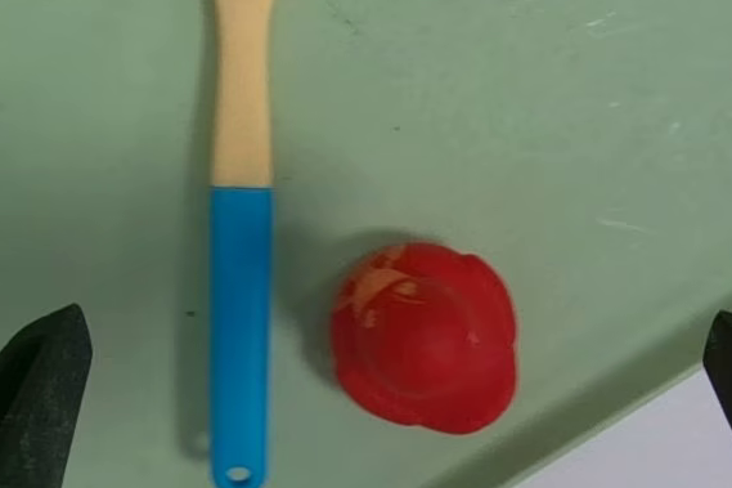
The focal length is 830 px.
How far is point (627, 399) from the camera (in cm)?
22.8
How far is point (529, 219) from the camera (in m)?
0.215
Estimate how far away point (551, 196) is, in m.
0.214
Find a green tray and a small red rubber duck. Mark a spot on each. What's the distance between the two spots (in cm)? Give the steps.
Green tray: at (661, 93), depth ≈ 20.9 cm
Small red rubber duck: at (421, 305), depth ≈ 17.9 cm
Offset across the image ≈ 8.5 cm
Depth offset = 20.9 − 17.9 = 3.0 cm
Total distance = √(offset across the image² + depth offset²) = √(8.5² + 3.0²) = 9.0 cm
